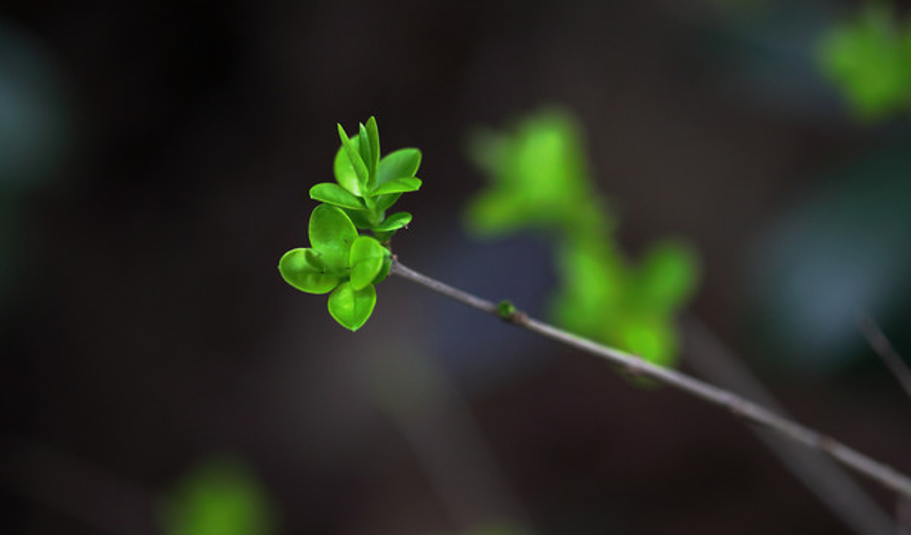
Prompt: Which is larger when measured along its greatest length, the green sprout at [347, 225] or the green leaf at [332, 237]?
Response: By real-world size, the winner out of the green sprout at [347, 225] and the green leaf at [332, 237] is the green sprout.

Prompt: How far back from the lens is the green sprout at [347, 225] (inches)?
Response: Looking through the camera, the green sprout at [347, 225] is about 8 in away.

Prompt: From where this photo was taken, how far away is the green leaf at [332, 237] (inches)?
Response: From the lens, the green leaf at [332, 237] is about 8 in away.

